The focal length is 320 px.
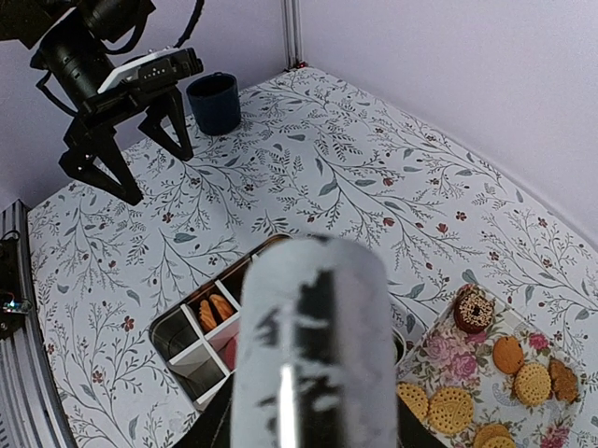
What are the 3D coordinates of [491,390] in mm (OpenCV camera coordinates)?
(199, 175, 258)

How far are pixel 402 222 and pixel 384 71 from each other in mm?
342

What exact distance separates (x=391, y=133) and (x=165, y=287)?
0.429 m

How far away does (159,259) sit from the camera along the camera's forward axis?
387 mm

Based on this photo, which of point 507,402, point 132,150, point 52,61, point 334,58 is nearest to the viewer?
point 52,61

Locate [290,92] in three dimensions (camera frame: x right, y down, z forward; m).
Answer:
(-0.020, -0.269, 0.625)

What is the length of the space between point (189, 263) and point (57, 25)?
31.5cm

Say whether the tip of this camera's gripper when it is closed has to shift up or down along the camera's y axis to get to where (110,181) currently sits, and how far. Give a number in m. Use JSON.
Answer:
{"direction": "up", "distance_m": 0.089}

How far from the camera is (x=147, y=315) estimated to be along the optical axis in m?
0.337

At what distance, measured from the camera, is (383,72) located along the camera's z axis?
570mm

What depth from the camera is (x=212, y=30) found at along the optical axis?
1.871 ft

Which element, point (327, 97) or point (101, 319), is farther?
point (327, 97)

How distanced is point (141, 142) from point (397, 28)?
1.726 feet

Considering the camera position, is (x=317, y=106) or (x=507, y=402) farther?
(x=317, y=106)

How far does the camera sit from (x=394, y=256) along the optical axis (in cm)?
37.3

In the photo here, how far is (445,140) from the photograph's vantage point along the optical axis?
1.667 ft

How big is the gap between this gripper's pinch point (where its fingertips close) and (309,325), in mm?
36

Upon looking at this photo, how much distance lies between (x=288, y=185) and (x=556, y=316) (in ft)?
1.351

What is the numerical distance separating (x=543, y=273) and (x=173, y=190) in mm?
548

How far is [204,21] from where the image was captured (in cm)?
54.5

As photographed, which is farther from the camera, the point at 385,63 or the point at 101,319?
the point at 385,63

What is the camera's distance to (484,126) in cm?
46.0

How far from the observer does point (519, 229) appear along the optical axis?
1.257ft

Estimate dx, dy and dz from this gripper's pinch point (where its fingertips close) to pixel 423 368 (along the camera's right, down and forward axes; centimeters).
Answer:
(12.5, 9.6, 19.1)

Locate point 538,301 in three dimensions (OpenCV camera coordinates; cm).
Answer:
(30.0, 10.0, 31.4)

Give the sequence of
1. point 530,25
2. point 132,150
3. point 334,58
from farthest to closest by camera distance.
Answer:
point 334,58, point 132,150, point 530,25

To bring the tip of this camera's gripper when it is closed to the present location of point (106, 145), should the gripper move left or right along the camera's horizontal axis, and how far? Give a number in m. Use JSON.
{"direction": "left", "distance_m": 0.162}
